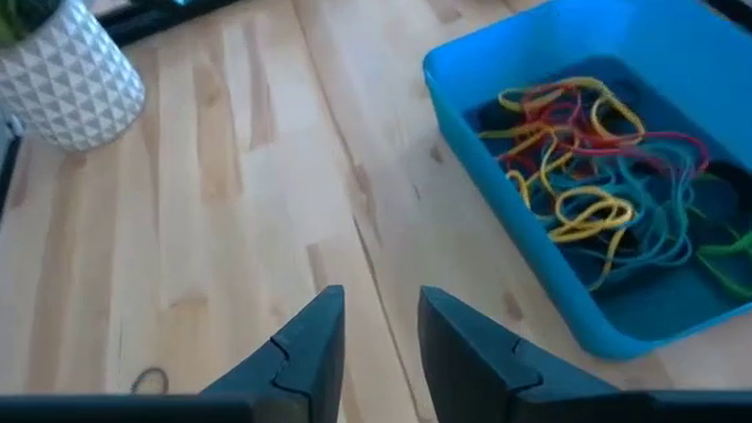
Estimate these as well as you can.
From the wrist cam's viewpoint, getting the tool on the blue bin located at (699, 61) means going up.
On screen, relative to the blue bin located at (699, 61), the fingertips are lower.
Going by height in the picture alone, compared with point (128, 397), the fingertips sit higher.
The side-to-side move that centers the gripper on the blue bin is 9.5 in to the right.
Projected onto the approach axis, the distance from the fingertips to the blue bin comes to 9.2 in.
